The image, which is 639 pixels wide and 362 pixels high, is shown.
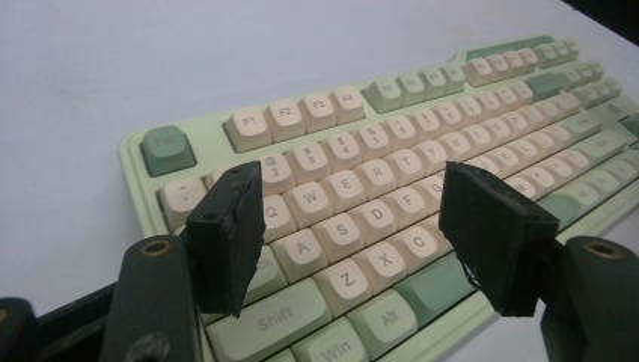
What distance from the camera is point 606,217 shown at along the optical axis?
0.601 feet

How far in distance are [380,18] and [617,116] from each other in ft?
0.705

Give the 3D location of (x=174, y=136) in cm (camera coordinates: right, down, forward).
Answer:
(-6.2, -1.9, 13.8)

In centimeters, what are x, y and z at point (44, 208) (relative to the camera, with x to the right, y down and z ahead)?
(-12.7, 1.3, 15.0)

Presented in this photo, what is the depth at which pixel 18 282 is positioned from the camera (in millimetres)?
130

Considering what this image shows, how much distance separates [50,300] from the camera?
12.9cm

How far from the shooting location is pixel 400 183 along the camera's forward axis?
6.34 inches

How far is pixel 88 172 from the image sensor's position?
0.165 metres

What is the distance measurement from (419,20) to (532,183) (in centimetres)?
23.5

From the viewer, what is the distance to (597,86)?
253 mm

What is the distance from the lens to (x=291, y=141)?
0.530 feet

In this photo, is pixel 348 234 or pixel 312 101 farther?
pixel 312 101

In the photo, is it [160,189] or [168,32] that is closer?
[160,189]

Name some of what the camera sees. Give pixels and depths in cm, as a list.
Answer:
- letter keys (362, 187): 15.1 cm

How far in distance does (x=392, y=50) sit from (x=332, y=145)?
17.9 cm

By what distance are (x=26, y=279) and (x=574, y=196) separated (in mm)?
264

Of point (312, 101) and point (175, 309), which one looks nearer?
point (175, 309)

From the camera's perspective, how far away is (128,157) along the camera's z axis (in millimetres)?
140
